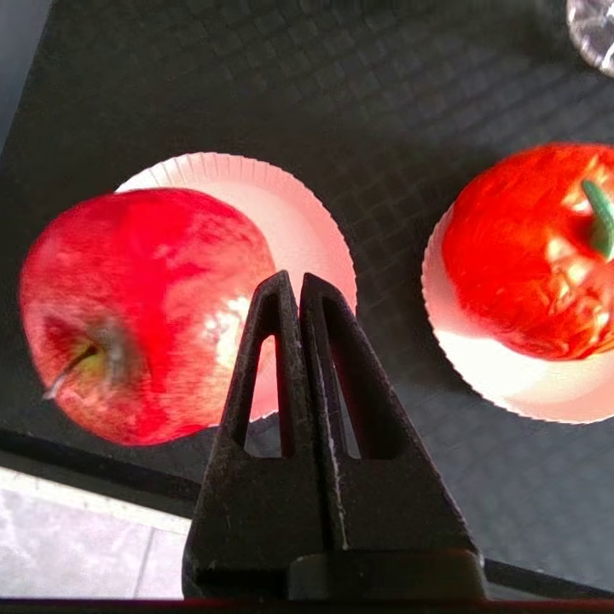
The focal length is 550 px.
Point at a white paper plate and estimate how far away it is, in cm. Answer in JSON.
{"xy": [250, 184], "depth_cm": 23.6}
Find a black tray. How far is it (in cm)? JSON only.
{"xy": [379, 96], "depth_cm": 25.4}
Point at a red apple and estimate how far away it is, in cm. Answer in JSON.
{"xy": [147, 265], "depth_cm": 14.8}
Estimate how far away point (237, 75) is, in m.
0.25
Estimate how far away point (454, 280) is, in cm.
22.1
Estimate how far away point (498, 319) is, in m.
0.21
